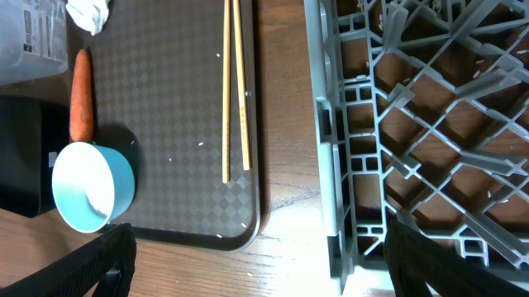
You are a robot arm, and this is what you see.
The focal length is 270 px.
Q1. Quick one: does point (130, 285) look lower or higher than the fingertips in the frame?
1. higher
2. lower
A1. 2.

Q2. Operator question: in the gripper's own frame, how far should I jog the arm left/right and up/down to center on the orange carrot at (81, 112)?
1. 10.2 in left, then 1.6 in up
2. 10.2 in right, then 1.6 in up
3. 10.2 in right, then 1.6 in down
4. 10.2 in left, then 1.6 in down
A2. 4.

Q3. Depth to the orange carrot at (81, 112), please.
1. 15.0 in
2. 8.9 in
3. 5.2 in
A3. 1.

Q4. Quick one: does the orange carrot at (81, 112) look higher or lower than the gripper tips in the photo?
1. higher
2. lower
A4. 1.

